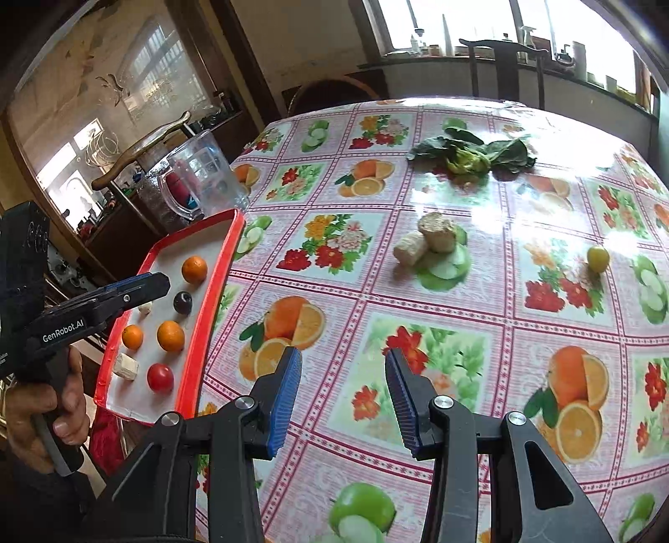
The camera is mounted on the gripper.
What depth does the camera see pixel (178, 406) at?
16.7 cm.
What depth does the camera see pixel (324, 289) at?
23.7 cm.
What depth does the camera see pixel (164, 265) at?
36.3 cm.
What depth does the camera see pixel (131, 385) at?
22.8 cm.
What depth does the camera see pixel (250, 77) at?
121.7 cm.
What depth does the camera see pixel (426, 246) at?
21.5 cm.
